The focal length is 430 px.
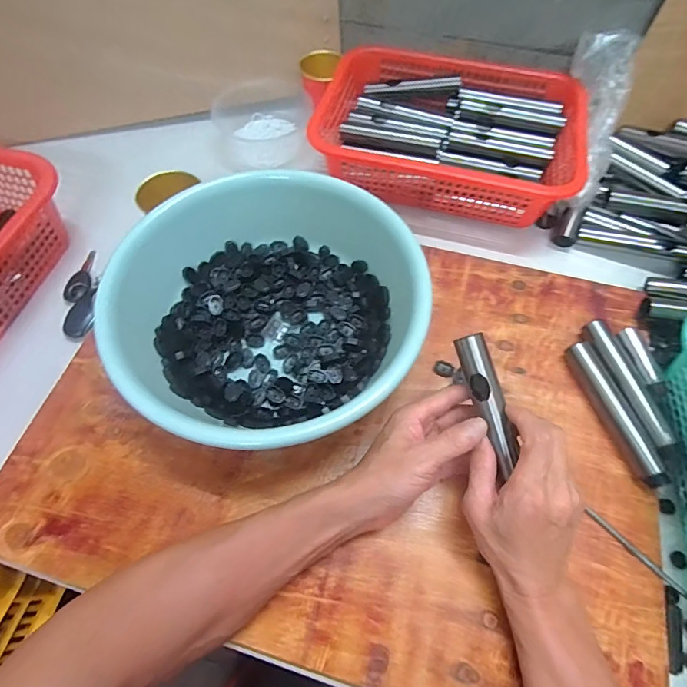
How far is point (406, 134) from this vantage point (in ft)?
1.993

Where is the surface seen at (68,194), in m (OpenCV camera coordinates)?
(-0.386, -0.209, 0.600)

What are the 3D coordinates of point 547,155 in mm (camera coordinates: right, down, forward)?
(280, -258, 588)

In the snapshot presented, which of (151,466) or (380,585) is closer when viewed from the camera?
(380,585)

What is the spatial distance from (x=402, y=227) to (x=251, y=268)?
18.4 cm

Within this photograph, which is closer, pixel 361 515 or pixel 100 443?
pixel 361 515

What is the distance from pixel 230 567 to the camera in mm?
325

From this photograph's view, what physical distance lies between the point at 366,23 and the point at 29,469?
2.254 feet

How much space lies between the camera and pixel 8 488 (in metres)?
0.401

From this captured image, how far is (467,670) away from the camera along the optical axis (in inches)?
13.47

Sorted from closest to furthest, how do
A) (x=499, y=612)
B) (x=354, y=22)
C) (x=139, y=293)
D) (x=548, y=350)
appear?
(x=499, y=612)
(x=139, y=293)
(x=548, y=350)
(x=354, y=22)

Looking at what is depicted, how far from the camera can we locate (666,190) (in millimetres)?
560

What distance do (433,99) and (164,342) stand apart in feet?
1.688

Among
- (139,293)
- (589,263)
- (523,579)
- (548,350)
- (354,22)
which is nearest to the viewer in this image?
(523,579)

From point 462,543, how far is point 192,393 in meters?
0.293

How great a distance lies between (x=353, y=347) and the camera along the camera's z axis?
1.523 ft

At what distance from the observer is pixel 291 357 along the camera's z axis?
0.461 meters

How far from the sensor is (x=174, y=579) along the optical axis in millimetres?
314

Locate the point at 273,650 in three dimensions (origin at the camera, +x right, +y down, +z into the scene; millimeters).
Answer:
(-57, 248, 346)

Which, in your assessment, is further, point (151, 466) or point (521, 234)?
point (521, 234)

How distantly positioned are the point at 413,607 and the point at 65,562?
11.98 inches

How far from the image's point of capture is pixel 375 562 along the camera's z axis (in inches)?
14.87

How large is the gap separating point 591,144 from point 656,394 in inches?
12.39
